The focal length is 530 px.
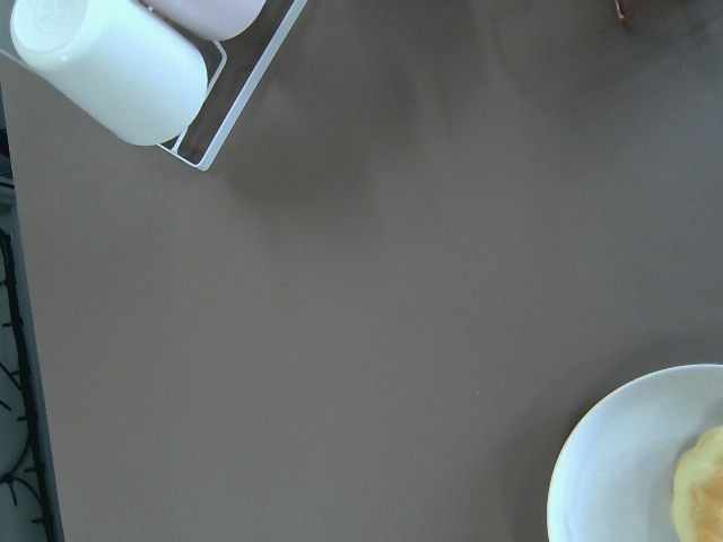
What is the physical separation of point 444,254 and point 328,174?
0.334 ft

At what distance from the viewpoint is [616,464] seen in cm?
34.5

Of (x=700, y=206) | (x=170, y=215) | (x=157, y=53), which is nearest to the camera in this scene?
(x=157, y=53)

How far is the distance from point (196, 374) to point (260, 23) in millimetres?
267

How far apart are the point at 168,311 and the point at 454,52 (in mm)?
281

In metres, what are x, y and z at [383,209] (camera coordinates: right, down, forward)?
(0.015, -0.046, 0.375)

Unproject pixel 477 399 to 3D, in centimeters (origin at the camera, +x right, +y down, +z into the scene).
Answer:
(8.0, 8.6, 36.3)

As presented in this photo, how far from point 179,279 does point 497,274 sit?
9.20 inches

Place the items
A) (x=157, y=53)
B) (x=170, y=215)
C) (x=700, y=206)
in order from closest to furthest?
(x=157, y=53), (x=700, y=206), (x=170, y=215)

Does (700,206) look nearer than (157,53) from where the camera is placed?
No

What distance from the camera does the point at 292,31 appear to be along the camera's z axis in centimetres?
38.8

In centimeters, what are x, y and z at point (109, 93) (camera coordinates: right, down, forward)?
(-13.9, -10.0, 28.9)

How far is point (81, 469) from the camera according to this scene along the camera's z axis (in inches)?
15.94

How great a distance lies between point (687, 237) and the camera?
345 millimetres

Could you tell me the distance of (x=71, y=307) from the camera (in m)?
0.408

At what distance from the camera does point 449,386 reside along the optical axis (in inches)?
14.41

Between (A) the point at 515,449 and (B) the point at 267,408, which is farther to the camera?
(B) the point at 267,408

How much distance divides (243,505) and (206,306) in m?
0.149

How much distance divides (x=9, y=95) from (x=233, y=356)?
278 millimetres

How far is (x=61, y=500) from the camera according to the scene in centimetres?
40.8

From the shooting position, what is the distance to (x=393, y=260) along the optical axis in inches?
14.69

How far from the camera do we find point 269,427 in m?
0.385

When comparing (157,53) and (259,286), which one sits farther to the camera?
(259,286)
